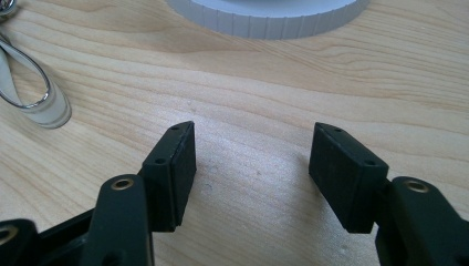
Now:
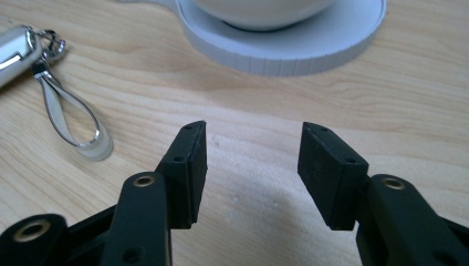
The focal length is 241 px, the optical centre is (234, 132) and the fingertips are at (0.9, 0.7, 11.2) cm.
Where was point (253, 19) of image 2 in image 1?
out of view
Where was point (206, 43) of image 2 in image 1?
[183, 0]
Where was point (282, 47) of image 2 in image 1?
[270, 4]
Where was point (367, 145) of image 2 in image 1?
[362, 112]
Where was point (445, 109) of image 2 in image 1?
[444, 75]
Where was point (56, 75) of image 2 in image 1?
[5, 33]
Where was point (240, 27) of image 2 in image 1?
out of view
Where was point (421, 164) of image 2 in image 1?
[421, 132]
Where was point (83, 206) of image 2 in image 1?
[31, 180]
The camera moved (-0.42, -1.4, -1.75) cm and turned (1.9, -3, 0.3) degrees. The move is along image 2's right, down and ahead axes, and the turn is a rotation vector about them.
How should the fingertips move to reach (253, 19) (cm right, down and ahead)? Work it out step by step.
Same point in image 1: out of view, so can't triangulate
Depth by eye ≈ 14.3 cm
Right of the camera = (x - centre x) × depth / focal length = (253 - 234) × 14.3 / 241 = 1.1 cm
Down from the camera = (y - centre y) × depth / focal length = (19 - 132) × 14.3 / 241 = -6.7 cm
From the fingertips = (right, down, depth) - fingertips = (1.1, -6.7, 14.3) - (0.9, 0.7, 11.2) = (0.2, -7.4, 3.1) cm
Between the fingers? no
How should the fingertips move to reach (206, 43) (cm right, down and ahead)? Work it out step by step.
Same point in image 1: (183, 0)
Lens distortion: small
Without the rotation = (183, 0) rotated by (-1.9, 3, -0.3) degrees = (196, 12)
Parallax in y = 12 - 43 = -31 px
Pixels from centre = 12 - 132 = -120 px
Depth = (focal length × move down - pixels from centre × move ahead) / parallax = (241 × (-1.4) - (-120) × (-1.75)) / (-31) = (-337.4 - 210) / (-31) = -547.4 / (-31) = 17.7 cm
Right of the camera = (x - centre x) × depth / focal length = (206 - 234) × 17.7 / 241 = -2.1 cm
Down from the camera = (y - centre y) × depth / focal length = (43 - 132) × 17.7 / 241 = -6.5 cm
From the fingertips = (right, down, depth) - fingertips = (-2.1, -6.5, 17.7) - (0.9, 0.7, 11.2) = (-3.0, -7.2, 6.5) cm
Between the fingers? no
